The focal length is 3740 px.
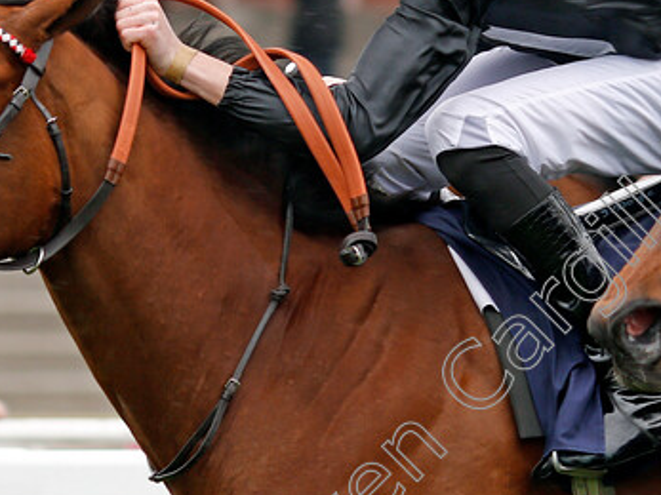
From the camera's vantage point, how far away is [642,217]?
714cm

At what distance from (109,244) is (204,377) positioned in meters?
0.29

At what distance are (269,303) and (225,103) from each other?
370mm

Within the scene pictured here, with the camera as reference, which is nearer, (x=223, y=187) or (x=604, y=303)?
(x=604, y=303)

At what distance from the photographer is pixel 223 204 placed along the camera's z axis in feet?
22.5

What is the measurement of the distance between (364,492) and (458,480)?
0.63 feet

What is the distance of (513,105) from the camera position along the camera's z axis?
7031mm

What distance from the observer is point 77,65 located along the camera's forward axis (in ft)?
21.8

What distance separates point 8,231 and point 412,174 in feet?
3.96

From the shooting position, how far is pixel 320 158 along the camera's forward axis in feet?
21.8

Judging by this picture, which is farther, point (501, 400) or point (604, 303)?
point (501, 400)

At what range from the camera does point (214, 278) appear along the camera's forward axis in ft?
22.2

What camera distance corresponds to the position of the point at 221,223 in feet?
22.4

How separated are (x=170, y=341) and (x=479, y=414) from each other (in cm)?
56

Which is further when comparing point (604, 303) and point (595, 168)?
point (595, 168)

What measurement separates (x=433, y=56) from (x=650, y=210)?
703mm

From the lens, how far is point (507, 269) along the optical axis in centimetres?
695

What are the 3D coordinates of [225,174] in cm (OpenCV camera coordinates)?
(-19, -14, 693)

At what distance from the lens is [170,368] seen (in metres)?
6.66

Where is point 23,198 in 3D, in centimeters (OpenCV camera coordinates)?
(-52, -8, 642)

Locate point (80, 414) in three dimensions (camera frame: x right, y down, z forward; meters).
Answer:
(-1.51, 1.01, 22.81)
